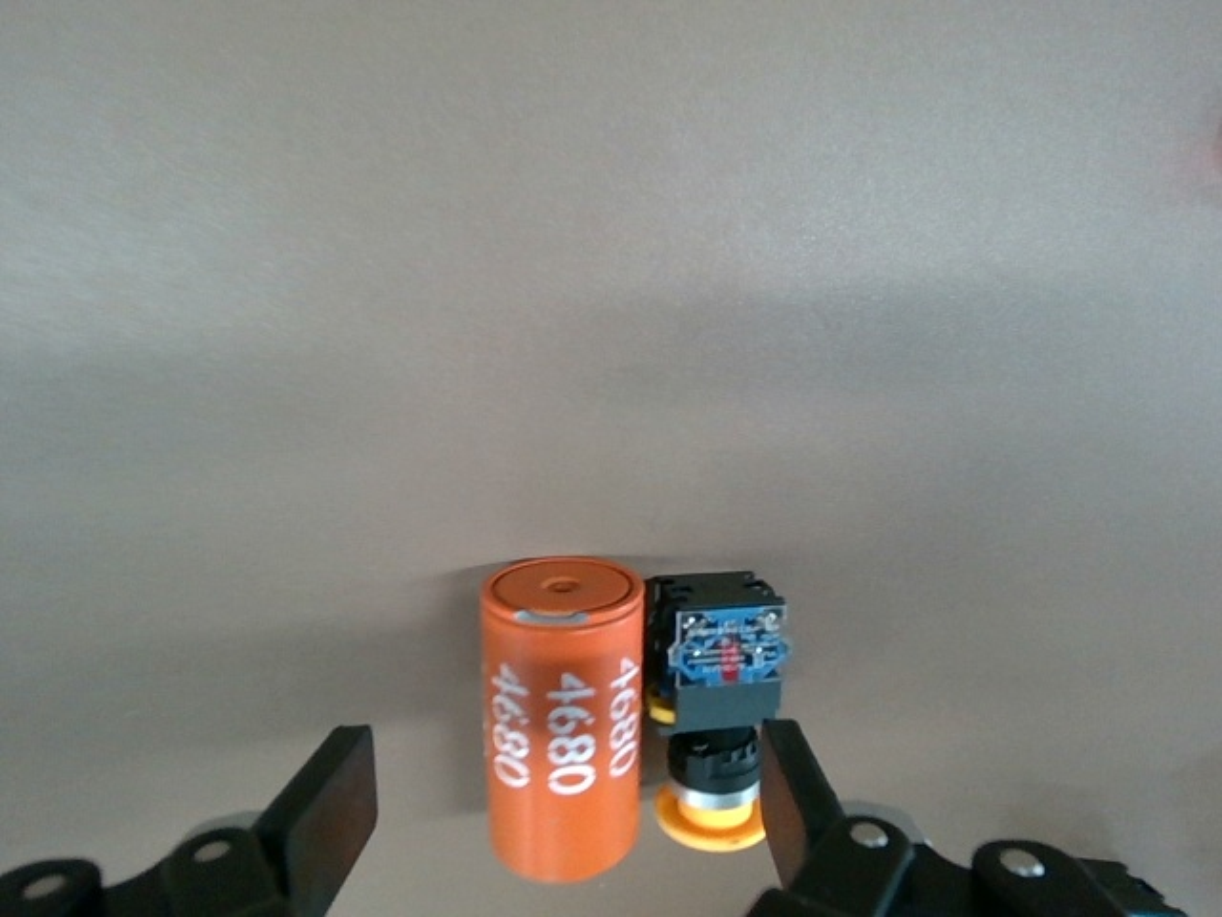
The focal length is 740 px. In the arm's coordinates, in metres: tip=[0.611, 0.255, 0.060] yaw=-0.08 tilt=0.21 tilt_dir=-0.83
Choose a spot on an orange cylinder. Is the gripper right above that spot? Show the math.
Orange cylinder: pixel (562, 616)
Where the gripper would land: (559, 681)
Error right in the image ≈ 0.002 m
Error up in the image ≈ 0.015 m
Image right, in the arm's axes = (cos(yaw), sin(yaw)) = (cos(-0.08), sin(-0.08)) = (0.997, -0.080)
Image up, in the arm's axes = (-sin(yaw), cos(yaw)) = (0.080, 0.997)
Move = error right * image right + error up * image up = 0.002 * (0.997, -0.080) + 0.015 * (0.080, 0.997) = (0.003, 0.015) m
Goal = tip + move = (0.611, 0.255) + (0.003, 0.015) = (0.614, 0.270) m
Length of the move = sqrt(0.003^2 + 0.015^2) = 0.015 m
Lined up (within 0.02 m)? 0.015 < 0.02, so yes
